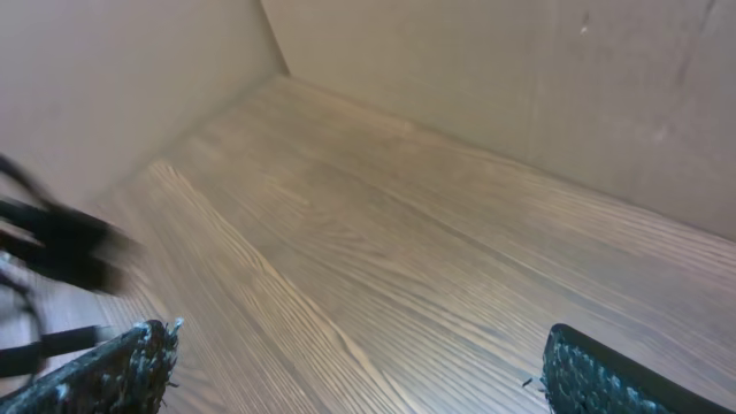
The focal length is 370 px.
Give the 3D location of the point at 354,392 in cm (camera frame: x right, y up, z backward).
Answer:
(-1.2, -21.7, -43.0)

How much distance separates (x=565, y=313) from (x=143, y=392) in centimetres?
45.3

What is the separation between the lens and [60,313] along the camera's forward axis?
64.2 cm

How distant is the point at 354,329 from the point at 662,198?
42.0 centimetres

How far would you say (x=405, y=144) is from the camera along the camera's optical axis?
69.1 cm

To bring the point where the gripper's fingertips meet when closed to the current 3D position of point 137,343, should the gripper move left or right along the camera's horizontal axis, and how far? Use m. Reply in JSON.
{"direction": "left", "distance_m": 0.048}

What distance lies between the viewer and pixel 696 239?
44.0cm

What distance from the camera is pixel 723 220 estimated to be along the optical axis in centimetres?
42.4

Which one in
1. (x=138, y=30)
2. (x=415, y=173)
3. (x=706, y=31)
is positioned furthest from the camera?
(x=138, y=30)

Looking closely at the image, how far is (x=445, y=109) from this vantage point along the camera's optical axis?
0.641 m

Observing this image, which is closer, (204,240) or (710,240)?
(710,240)

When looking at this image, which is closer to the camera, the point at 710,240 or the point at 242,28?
the point at 710,240

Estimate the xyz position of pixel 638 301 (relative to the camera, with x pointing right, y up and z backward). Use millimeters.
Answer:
(307, -108, -413)

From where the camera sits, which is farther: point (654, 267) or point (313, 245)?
point (313, 245)

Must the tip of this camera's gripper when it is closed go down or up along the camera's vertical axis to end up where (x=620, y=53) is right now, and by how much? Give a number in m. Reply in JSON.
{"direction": "up", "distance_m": 0.195}

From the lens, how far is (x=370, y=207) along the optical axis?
2.008ft

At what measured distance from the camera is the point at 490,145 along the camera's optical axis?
61.8 cm

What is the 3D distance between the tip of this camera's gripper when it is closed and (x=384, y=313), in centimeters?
40.5

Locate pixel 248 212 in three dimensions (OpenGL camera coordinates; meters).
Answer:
(-0.212, -0.013, -0.682)

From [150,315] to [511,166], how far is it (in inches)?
24.41

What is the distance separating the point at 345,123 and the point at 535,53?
0.414 m

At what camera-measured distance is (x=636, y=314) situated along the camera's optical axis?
0.406 m

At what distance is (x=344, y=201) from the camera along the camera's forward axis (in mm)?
636

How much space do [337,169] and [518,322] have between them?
403mm

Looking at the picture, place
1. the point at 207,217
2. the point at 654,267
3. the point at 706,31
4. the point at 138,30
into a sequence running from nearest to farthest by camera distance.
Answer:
the point at 706,31 < the point at 654,267 < the point at 207,217 < the point at 138,30

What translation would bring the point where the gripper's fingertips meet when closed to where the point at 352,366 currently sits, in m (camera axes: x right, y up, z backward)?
(-0.015, -0.160, -0.356)

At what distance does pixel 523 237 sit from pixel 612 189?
0.451ft
